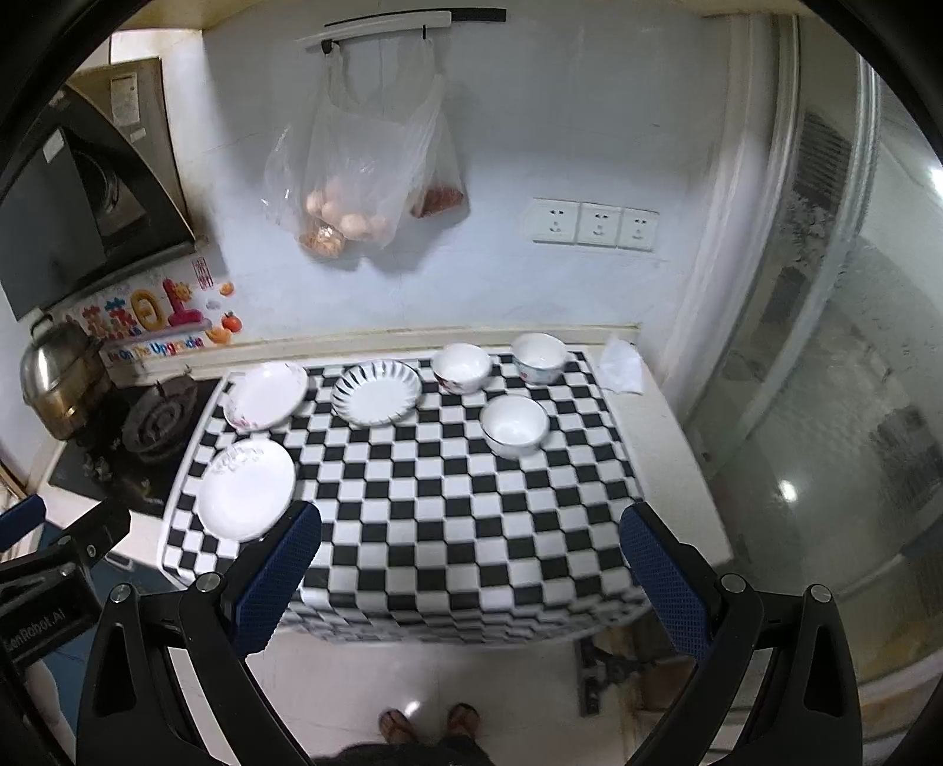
Operator: Give your best guess for how wide the white bowl near (515, 423) is. Use millimeters. A rough figure will do. Digits only.
Robot: 108
Operator: Find the depth of the checkered cloth. Use millimeters. A rough figure will do. Digits only.
Robot: 497
